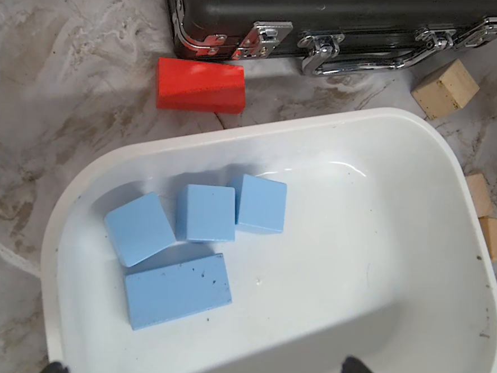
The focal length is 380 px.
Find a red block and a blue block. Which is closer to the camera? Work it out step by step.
Red block: at (198, 86), depth ≈ 25.0 cm
Blue block: at (172, 292), depth ≈ 21.7 cm
Comparison: 21.7 < 25.0
Answer: blue block
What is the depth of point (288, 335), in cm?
24.7
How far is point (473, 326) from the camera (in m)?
0.229
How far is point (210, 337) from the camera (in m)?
0.232
